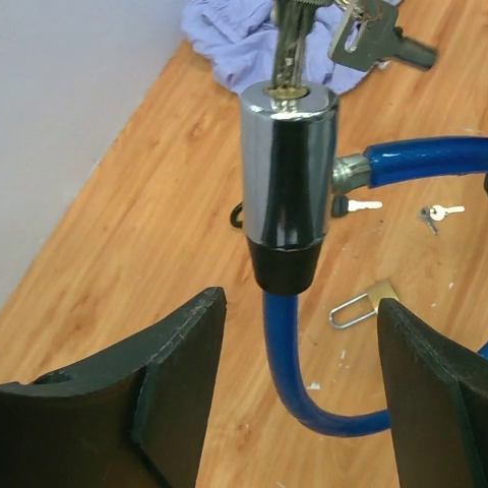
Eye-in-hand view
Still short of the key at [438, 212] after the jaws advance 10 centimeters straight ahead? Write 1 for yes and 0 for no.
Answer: 1
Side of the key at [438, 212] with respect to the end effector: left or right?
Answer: Easy: right.
